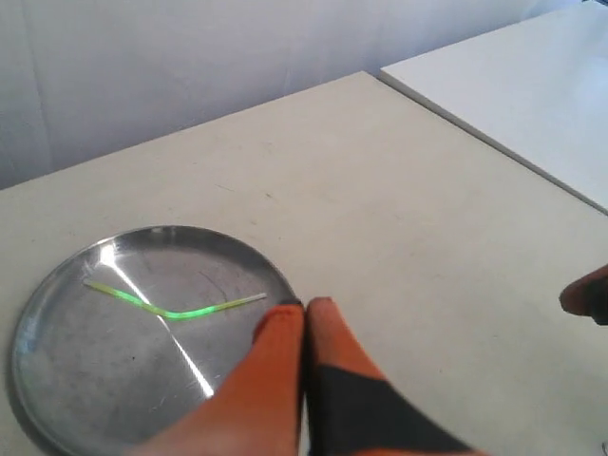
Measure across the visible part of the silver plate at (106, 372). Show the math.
Actual size ≈ 24.8 cm
Edges: (44, 437), (215, 233)
Size in pixels = √((215 − 44)² + (437 − 233)²) = 266 px
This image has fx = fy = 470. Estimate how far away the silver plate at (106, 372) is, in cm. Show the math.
Depth = focal length × actual size ÷ size in pixels = 470 × 24.8 ÷ 266 = 43.8 cm
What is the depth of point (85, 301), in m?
0.46
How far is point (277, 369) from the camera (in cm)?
8.1
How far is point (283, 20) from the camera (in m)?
0.78
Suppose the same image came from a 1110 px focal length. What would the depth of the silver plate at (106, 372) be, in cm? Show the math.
Depth = focal length × actual size ÷ size in pixels = 1110 × 24.8 ÷ 266 = 103.5 cm
